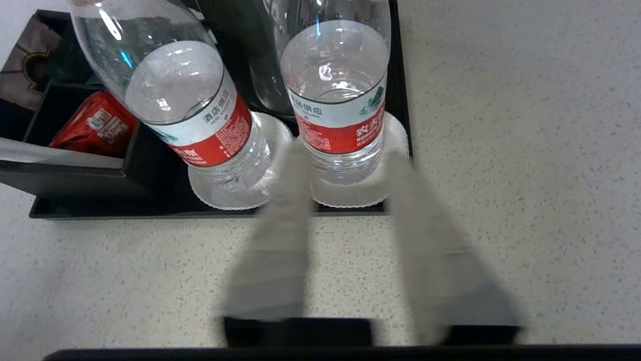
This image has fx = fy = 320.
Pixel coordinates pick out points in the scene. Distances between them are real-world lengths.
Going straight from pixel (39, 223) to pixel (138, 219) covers 10.3 centimeters.
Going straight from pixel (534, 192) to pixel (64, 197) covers 39.9 centimeters.
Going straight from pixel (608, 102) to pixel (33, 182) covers 48.4 centimeters.
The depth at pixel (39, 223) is 30.4 centimeters.
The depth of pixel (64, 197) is 28.7 centimeters.
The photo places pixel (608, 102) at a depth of 27.3 centimeters.
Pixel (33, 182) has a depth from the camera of 25.9 centimeters.
